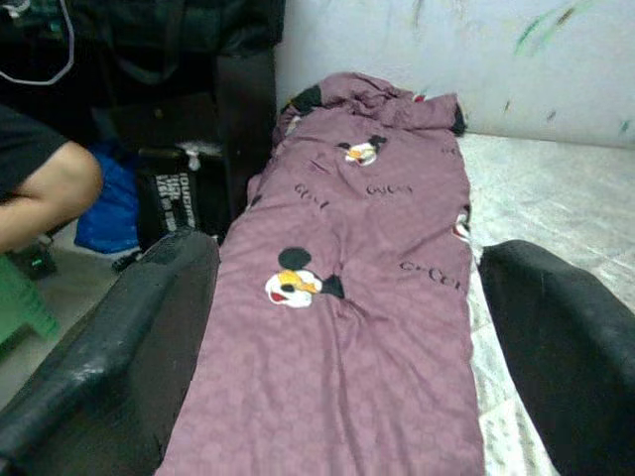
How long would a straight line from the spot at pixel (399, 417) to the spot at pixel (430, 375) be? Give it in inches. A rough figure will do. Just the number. 3
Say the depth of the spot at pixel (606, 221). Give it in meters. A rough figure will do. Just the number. 0.82
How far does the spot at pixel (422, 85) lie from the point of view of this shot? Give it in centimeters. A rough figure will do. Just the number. 117
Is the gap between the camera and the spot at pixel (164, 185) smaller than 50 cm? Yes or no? no
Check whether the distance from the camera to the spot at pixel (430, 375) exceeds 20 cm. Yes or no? yes
